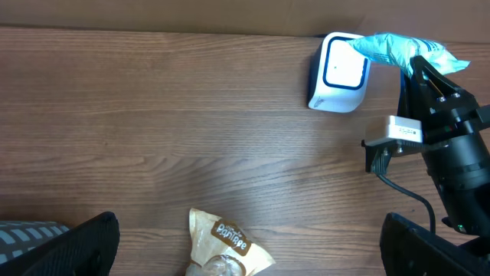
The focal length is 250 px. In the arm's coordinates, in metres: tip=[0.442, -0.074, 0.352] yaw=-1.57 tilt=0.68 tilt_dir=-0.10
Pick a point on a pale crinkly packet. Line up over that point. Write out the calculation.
Pale crinkly packet: pixel (227, 255)
Where the gripper would land: (227, 201)
Offset right in the image: about 0.001 m
Offset up in the image: about -0.079 m
Image right, in the arm's axes = (cos(yaw), sin(yaw)) = (cos(-1.57), sin(-1.57)) = (0.001, -1.000)
Image up, in the arm's axes = (-sin(yaw), cos(yaw)) = (1.000, 0.001)
Move = offset right * image right + offset up * image up = 0.001 * (0.001, -1.000) + (-0.079) * (1.000, 0.001) = (-0.079, -0.001) m
Target = tip + move = (0.442, -0.074) + (-0.079, -0.001) = (0.363, -0.075) m
Length of the move = sqrt((-0.079)^2 + (-0.001)^2) = 0.079 m
Lined up already (within 0.02 m)? 0.079 >= 0.02, so no
